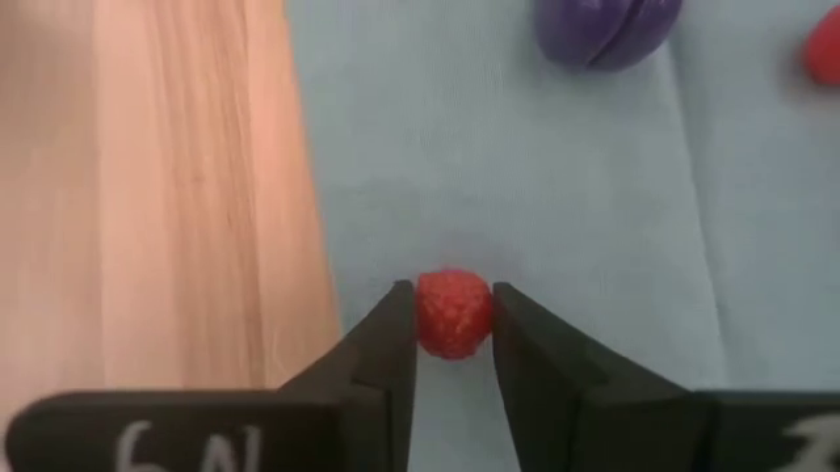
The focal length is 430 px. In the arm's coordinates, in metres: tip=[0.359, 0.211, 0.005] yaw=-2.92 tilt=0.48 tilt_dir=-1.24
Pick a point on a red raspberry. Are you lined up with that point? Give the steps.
Red raspberry: pixel (452, 312)
Going straight down, the gripper lands at: (460, 306)
Gap right in the picture ≈ -0.002 m
Gap up in the picture ≈ -0.001 m
Picture right, in the arm's axes = (cos(yaw), sin(yaw)) = (cos(-2.92), sin(-2.92)) = (-0.976, -0.220)
Picture up, in the arm's axes = (-sin(yaw), cos(yaw)) = (0.220, -0.976)
Move = gap right × picture right + gap up × picture up = -0.002 × (-0.976, -0.220) + (-0.001) × (0.220, -0.976) = (0.002, 0.001) m
New position = tip + move = (0.359, 0.211) + (0.002, 0.001) = (0.361, 0.212) m
Length of the move = √(0.002² + 0.001²) = 0.002 m
Lined up (within 0.02 m)? 0.002 < 0.02, so yes
